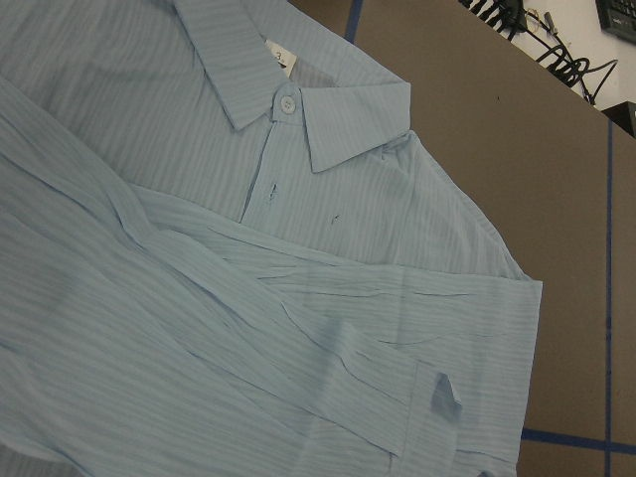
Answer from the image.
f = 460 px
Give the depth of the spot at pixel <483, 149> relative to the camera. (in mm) 455 mm
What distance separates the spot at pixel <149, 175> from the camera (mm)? 278 mm
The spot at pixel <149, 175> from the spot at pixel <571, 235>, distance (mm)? 453 mm
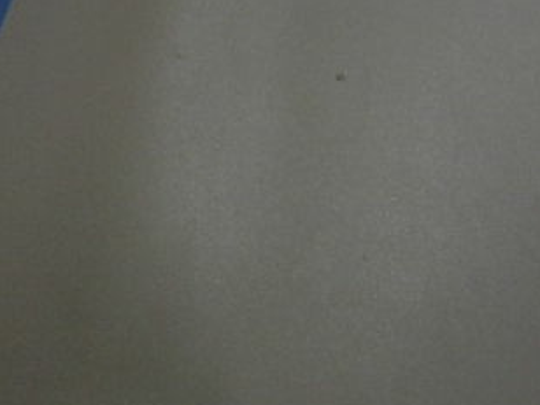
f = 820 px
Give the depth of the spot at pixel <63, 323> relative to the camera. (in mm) 223 mm
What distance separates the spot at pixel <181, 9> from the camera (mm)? 286 mm
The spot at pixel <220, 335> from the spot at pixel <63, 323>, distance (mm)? 44 mm
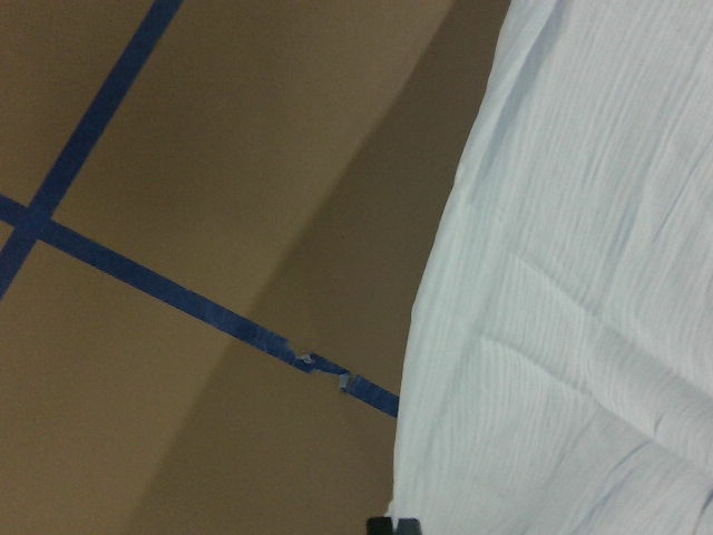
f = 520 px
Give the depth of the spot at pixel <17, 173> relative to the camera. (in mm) 219 mm
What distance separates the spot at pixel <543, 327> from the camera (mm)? 248 mm
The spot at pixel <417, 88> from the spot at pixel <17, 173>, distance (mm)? 183 mm
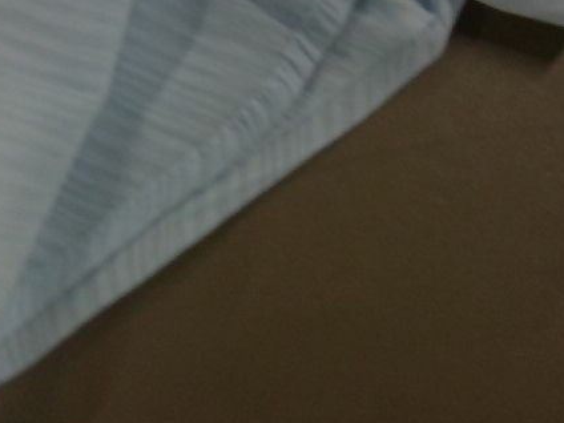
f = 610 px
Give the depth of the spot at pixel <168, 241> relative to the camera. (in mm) 164 mm
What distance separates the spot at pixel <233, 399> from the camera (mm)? 170 mm
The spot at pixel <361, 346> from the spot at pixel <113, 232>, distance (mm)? 74 mm
